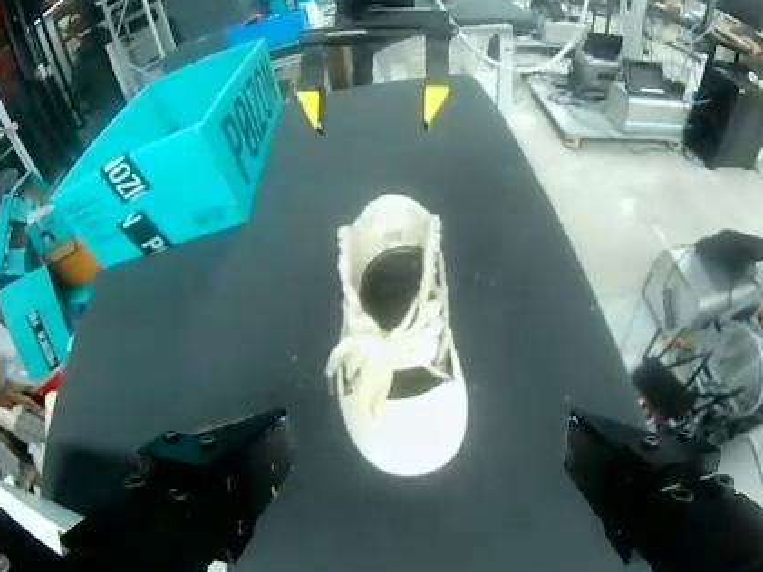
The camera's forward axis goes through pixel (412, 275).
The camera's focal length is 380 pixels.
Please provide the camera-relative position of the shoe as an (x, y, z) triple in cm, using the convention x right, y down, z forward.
(-2.3, 5.8, 25.1)
